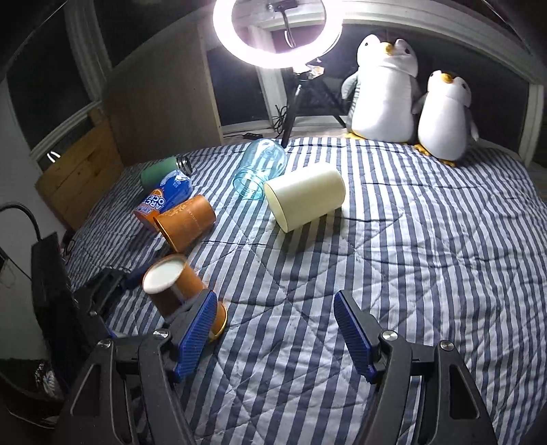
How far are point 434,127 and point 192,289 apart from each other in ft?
1.663

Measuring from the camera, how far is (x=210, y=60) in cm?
46.5

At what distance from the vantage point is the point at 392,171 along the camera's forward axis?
336mm

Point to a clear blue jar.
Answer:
[259, 168]

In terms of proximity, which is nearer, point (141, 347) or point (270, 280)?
point (141, 347)

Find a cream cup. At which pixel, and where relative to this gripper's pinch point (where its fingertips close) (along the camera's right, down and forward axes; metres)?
(304, 198), offset (0.035, -0.084, 0.129)

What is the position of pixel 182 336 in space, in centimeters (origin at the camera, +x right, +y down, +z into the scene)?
(-3.8, 4.1, 7.4)

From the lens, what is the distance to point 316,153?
0.423 m

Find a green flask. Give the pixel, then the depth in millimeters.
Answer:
[160,170], 428 millimeters

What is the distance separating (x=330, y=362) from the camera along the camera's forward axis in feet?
0.583

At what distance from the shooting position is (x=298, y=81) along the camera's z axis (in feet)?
1.332

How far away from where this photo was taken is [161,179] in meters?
0.432

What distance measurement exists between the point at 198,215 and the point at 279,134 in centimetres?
39.8

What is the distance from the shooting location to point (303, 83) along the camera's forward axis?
1.327 ft

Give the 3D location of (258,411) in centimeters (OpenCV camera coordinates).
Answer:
(-1.6, 17.4, 15.7)

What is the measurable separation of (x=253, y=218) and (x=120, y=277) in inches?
8.56

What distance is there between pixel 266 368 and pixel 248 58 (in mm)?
526

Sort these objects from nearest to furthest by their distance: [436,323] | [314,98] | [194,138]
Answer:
[436,323], [314,98], [194,138]

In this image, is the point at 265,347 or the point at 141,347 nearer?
the point at 141,347

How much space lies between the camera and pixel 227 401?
0.167m

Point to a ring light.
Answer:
[277, 30]
